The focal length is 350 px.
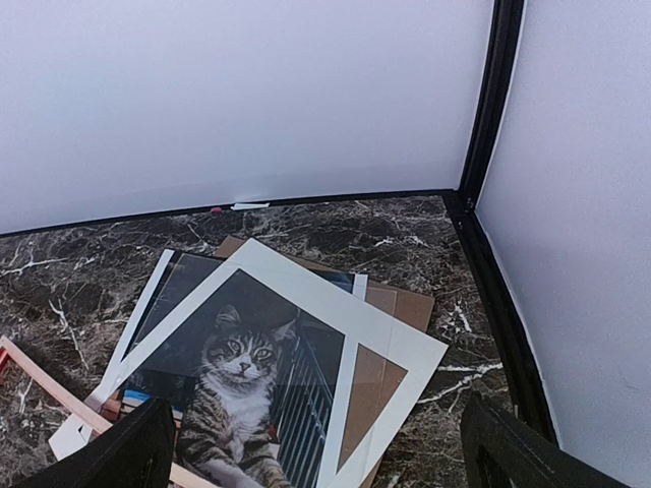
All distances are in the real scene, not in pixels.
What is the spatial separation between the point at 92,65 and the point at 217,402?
47.2 cm

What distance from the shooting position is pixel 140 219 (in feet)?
1.814

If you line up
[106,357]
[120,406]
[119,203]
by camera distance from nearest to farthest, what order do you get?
[120,406] < [106,357] < [119,203]

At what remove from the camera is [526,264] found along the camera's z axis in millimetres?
410

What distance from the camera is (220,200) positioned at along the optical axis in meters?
0.574

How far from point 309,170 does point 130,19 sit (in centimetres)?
35.0

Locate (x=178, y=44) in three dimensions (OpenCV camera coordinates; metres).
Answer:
(-0.178, -0.259, 0.376)

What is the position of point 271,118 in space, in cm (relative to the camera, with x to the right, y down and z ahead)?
(-6.4, -17.9, 47.1)

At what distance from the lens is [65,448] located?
11.45 inches

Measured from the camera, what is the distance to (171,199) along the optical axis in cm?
56.4

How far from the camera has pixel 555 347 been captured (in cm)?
33.1

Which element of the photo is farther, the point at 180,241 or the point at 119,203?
the point at 119,203

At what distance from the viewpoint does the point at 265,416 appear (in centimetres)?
32.8

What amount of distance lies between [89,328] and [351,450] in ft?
1.248

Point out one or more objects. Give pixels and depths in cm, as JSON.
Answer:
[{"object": "brown backing board", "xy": [401, 302], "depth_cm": 40.8}]

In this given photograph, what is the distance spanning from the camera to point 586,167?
28.0 centimetres

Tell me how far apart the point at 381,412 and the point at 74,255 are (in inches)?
21.32

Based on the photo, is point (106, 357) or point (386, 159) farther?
point (386, 159)
